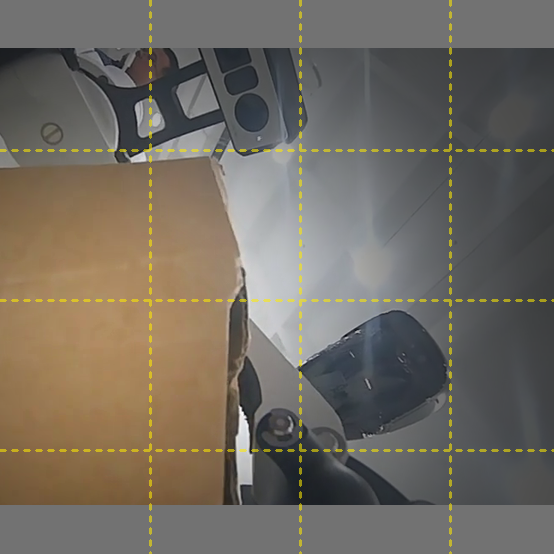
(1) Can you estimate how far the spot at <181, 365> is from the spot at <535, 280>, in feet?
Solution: approximately 14 feet
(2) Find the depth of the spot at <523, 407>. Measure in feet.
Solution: approximately 11 feet
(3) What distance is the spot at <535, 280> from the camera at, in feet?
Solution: approximately 12 feet
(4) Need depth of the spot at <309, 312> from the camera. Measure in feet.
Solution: approximately 16 feet
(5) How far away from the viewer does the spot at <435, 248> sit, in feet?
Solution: approximately 14 feet
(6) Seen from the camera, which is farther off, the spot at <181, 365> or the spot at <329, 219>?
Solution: the spot at <329, 219>
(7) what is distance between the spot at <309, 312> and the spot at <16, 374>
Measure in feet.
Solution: approximately 16 feet
